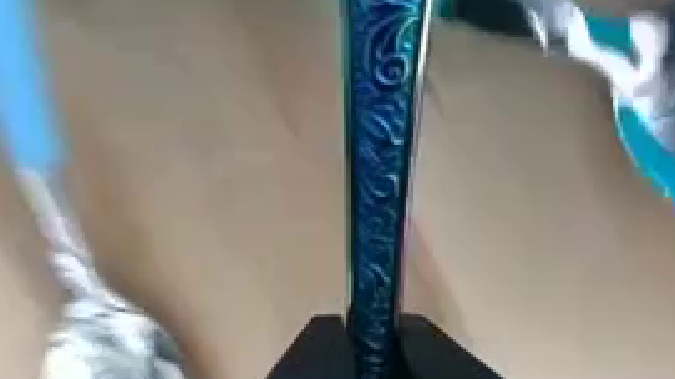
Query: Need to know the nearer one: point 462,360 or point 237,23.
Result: point 462,360
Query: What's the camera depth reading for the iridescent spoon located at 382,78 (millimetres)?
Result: 85
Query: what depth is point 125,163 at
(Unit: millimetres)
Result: 142
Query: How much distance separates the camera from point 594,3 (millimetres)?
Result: 123
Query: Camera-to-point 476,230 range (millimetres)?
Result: 132
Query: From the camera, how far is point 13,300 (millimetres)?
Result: 151
